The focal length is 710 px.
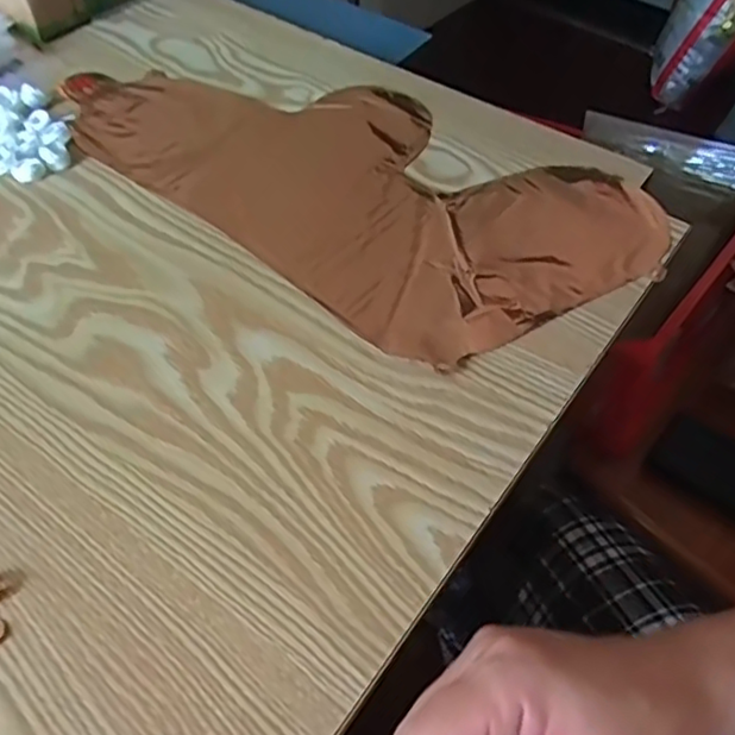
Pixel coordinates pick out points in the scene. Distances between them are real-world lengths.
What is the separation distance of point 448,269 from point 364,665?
0.236m

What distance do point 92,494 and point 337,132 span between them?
12.31 inches

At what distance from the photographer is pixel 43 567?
1.050ft

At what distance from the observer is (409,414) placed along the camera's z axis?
0.370 metres

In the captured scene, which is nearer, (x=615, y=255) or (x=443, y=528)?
(x=443, y=528)

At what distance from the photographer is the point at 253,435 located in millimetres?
362

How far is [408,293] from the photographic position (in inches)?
16.64

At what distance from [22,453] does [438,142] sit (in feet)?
1.140

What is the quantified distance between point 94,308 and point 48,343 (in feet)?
0.108

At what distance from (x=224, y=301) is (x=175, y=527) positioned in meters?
0.145

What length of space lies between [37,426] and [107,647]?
127 mm

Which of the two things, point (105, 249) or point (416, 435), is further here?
point (105, 249)

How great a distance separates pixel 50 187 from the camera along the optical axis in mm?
486

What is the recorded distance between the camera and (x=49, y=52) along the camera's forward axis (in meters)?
0.592

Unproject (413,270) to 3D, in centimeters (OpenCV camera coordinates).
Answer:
(2.8, -6.0, 43.6)

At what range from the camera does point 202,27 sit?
2.036 feet

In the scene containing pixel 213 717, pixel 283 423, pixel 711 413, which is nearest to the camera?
pixel 213 717

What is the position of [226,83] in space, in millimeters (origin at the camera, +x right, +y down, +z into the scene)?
(-113, -227, 567)

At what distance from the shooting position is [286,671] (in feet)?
0.957

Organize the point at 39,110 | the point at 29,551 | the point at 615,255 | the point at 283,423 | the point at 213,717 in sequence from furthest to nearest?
the point at 39,110 → the point at 615,255 → the point at 283,423 → the point at 29,551 → the point at 213,717

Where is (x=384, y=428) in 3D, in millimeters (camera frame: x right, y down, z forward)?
(9, 32, 365)

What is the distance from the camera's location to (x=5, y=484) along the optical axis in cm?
34.7

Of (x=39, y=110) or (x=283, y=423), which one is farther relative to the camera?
(x=39, y=110)
